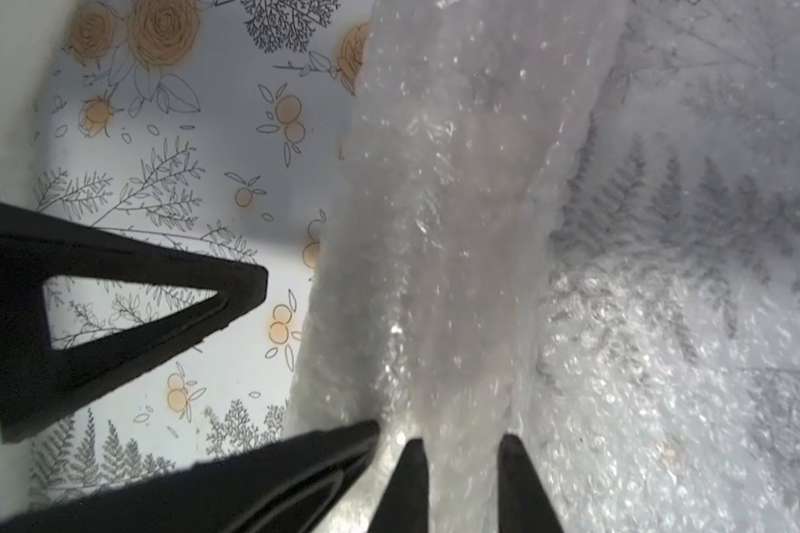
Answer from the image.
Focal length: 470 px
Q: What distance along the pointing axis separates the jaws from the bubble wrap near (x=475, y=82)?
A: 6.7 centimeters
